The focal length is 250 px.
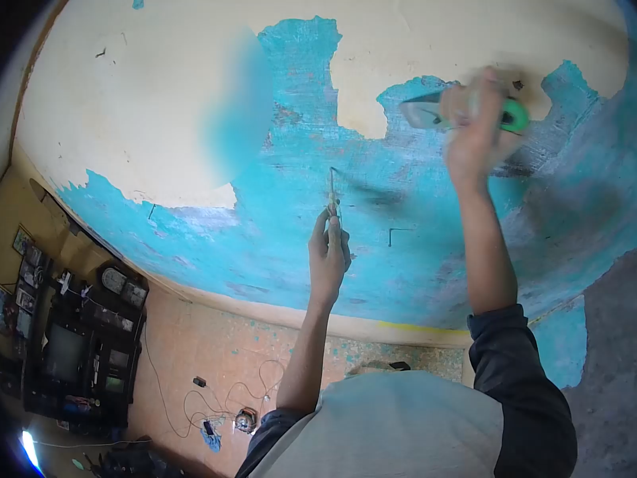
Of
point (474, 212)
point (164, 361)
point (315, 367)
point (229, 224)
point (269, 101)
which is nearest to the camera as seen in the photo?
point (474, 212)

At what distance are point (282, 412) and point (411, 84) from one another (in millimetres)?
532

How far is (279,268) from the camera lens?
35.62 inches

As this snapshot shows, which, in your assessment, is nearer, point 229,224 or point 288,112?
point 288,112

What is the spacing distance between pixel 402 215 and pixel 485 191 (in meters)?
0.279

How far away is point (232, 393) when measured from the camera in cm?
177.5

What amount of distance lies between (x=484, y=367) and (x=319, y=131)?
1.429 ft

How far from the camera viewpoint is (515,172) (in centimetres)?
29.8

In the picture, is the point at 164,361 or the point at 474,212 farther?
the point at 164,361

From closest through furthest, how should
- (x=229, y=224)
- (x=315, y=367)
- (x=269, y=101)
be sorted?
(x=269, y=101)
(x=315, y=367)
(x=229, y=224)

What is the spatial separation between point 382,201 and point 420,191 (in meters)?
0.080

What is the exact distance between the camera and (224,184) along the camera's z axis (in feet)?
1.726

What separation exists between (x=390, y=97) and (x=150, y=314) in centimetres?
311.4

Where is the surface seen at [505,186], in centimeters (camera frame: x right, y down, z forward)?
(32.9, -9.8, 33.5)

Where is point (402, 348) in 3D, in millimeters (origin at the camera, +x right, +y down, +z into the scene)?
(715, 945, 1877)

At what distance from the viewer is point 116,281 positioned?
6.555 feet

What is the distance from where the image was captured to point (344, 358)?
190.7cm

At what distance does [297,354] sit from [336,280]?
0.467ft

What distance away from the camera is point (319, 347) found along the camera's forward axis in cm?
38.8

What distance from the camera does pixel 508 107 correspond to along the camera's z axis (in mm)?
126

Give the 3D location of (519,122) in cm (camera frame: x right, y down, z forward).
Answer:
(15.5, -9.5, 12.8)

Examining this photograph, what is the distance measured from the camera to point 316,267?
379 mm
